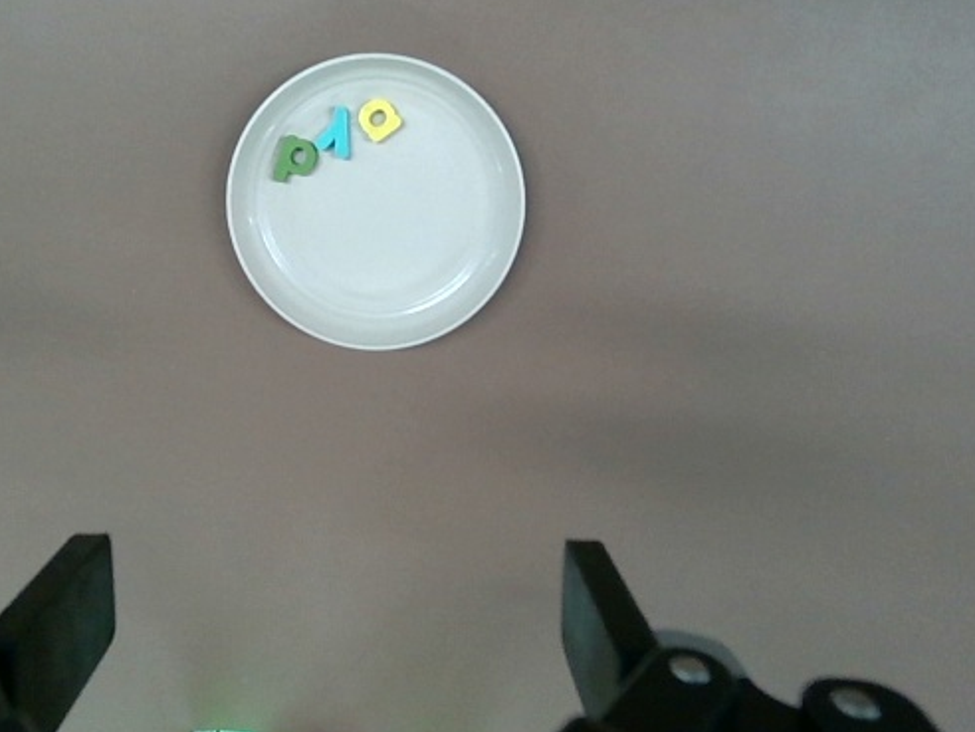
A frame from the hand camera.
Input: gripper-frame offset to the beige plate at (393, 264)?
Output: 1.3cm right, then 2.4cm up, then 38.0cm forward
